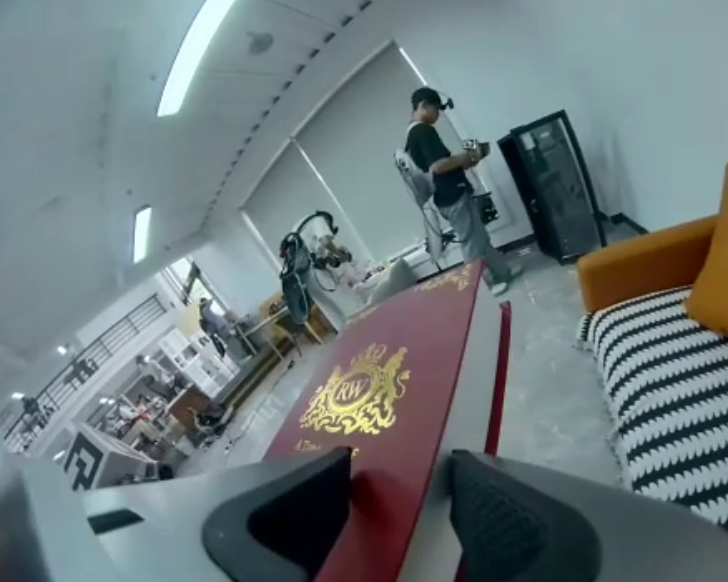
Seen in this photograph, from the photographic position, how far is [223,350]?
15.347 feet

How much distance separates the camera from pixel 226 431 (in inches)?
125.62

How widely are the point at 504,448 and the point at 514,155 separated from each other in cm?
194.8

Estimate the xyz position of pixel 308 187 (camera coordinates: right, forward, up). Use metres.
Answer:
(-0.799, 3.537, 1.473)

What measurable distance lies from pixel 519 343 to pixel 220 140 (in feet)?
12.530

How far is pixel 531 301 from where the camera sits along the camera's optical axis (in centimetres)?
150.3

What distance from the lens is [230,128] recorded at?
9.037 ft

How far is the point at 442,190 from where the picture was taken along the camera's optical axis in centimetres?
154.3

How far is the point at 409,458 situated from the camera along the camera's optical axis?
85 mm

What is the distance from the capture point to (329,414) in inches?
4.70

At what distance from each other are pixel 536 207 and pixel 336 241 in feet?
8.832

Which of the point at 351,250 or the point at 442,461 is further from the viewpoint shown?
the point at 351,250

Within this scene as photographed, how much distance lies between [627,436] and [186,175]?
4326mm

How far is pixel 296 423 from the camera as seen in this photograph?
0.427 ft

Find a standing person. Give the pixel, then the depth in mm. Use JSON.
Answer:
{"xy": [447, 172], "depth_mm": 1471}

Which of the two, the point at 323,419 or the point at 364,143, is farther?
the point at 364,143

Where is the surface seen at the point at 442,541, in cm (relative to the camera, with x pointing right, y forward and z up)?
(2.9, 6.8, -10.0)

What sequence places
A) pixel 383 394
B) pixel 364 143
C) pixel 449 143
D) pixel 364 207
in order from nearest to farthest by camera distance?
pixel 383 394 → pixel 449 143 → pixel 364 143 → pixel 364 207
